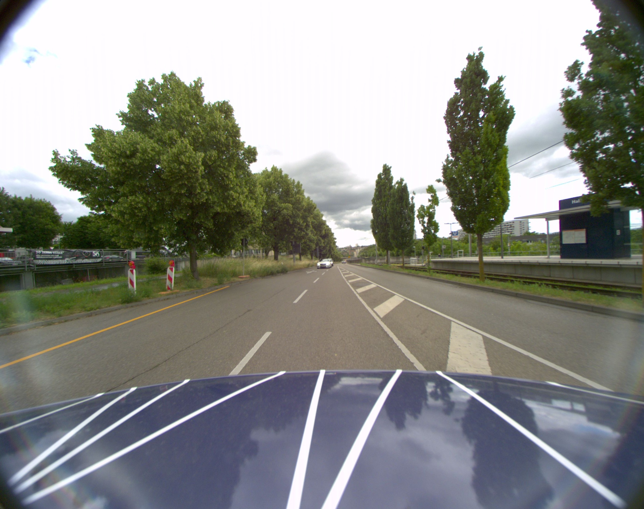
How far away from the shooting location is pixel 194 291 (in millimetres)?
10908

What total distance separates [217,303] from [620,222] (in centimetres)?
2012

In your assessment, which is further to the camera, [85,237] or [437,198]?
[85,237]

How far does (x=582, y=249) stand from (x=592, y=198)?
11.0 metres

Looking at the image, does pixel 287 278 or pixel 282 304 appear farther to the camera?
pixel 287 278

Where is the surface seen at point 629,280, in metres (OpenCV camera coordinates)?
(13.77, 1.07, 10.17)

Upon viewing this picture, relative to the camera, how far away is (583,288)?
10.6 metres

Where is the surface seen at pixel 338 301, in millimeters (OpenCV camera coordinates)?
(564, 1684, 8663)

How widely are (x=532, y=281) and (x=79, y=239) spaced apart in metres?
77.5

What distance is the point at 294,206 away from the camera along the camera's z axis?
25061 mm

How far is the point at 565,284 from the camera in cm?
1153

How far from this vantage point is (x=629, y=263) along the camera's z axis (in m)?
10.5

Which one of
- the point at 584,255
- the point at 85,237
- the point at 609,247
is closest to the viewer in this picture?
the point at 609,247

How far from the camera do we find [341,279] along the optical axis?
16840mm

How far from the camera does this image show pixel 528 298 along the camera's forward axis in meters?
7.29

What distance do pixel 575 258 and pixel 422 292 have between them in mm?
11477

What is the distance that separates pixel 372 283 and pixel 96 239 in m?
68.3

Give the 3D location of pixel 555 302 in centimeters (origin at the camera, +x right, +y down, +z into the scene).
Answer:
(677, 132, 658)

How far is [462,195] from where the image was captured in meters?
10.9

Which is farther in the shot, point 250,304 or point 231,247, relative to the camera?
point 231,247

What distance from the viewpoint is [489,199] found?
10.3 meters

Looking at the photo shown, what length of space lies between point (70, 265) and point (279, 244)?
51.5 feet

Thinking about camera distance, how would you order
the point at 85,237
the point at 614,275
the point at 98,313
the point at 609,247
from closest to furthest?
the point at 98,313 → the point at 614,275 → the point at 609,247 → the point at 85,237
